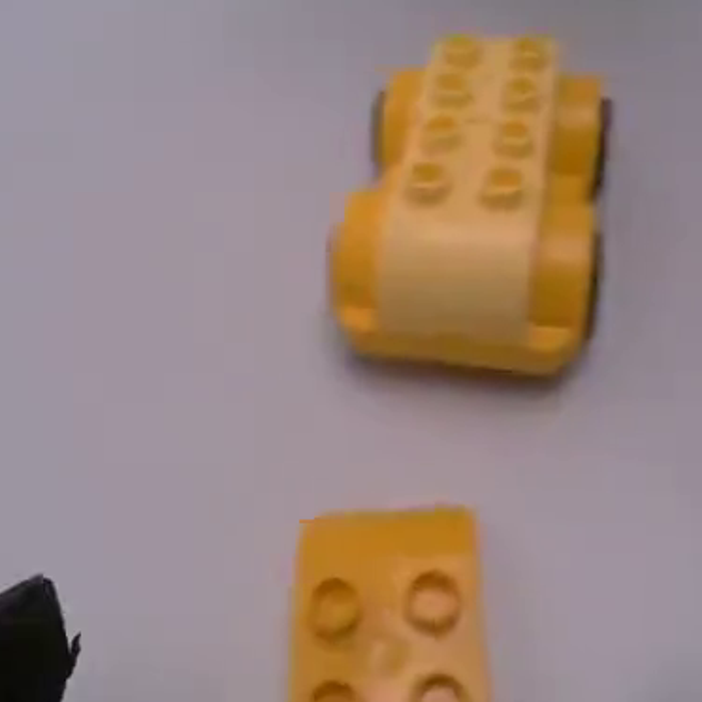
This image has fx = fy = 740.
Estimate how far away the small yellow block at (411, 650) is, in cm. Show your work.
Actual span ≈ 3.2 cm
Edges: (288, 650), (486, 650)
Apparent span = 486 - 288 = 198 px
Depth = focal length · actual span / apparent span = 740 · 3.2 / 198 = 12.0 cm
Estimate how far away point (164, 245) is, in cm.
20.3
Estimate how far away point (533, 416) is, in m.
0.17
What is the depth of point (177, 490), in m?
0.16
